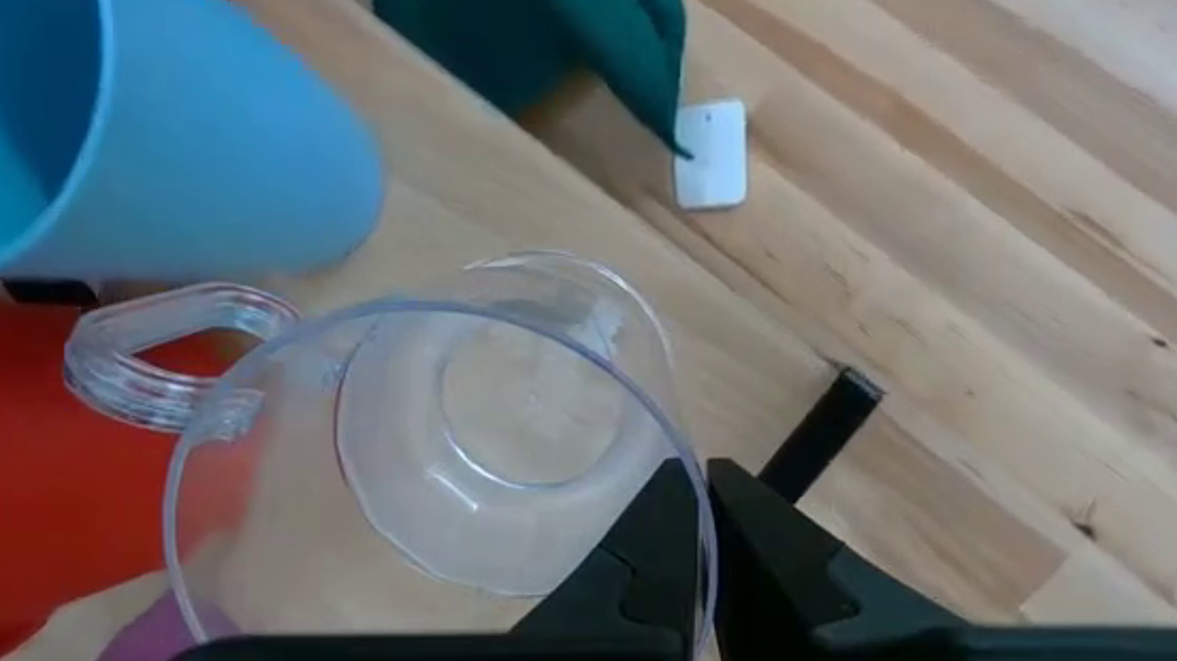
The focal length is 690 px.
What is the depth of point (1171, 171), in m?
0.30
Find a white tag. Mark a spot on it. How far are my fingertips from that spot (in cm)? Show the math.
Where the fingertips would meet: at (706, 486), depth ≈ 10.9 cm
White tag: at (711, 150), depth ≈ 33.6 cm
Forward = object depth - fingertip depth = 33.6 - 10.9 = 22.7 cm
Right of the fingertips ≈ 2.4 cm
Down from the fingertips ≈ -12.5 cm
Total distance = √(forward² + right² + down²) = √(22.7² + 2.4² + (-12.5)²) = 26.0 cm
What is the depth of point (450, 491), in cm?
15.1
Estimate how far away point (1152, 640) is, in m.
0.04
